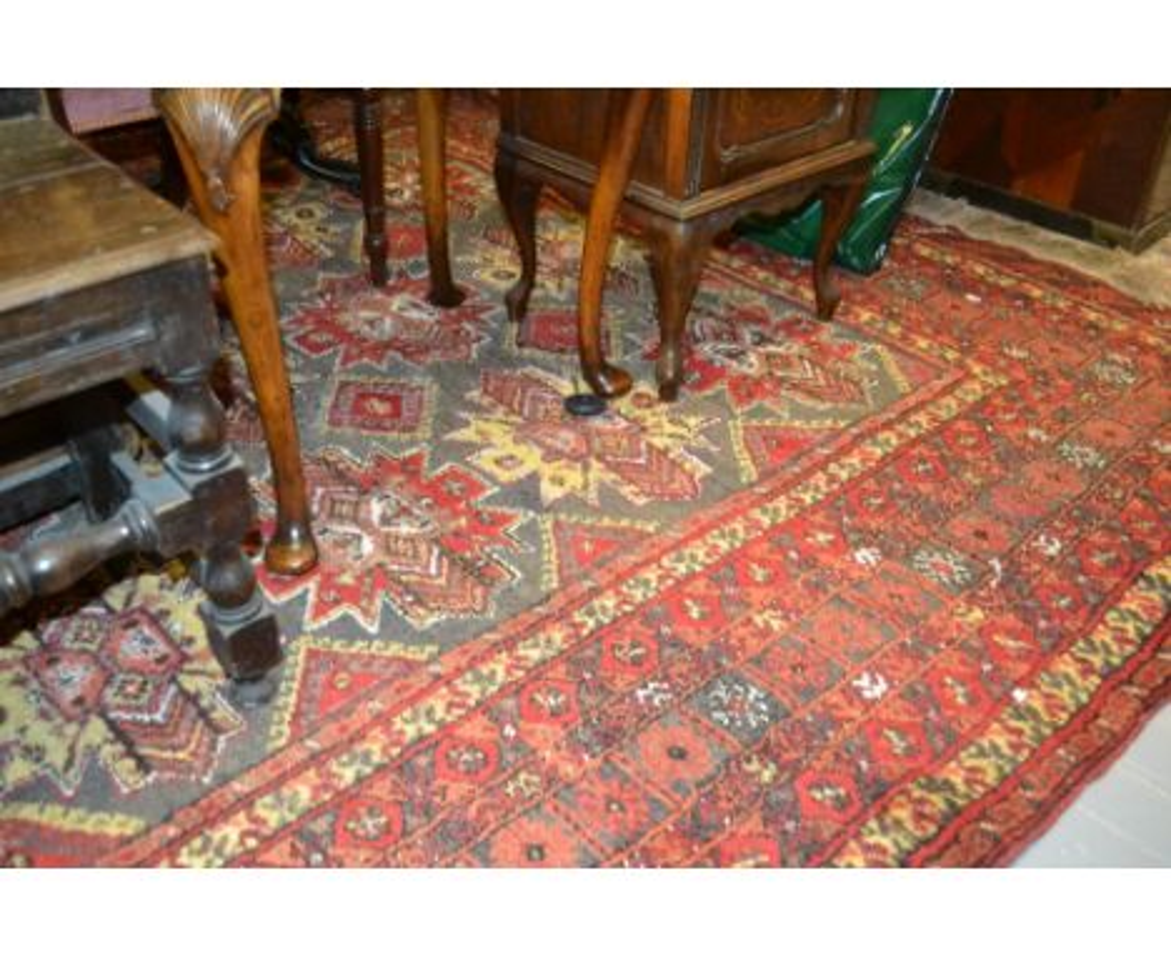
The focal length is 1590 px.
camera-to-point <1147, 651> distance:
155 cm
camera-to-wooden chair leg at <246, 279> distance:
141 cm
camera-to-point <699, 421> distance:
183 cm
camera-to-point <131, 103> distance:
174 cm
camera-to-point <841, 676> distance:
151 cm
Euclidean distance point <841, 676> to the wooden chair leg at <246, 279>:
66 cm
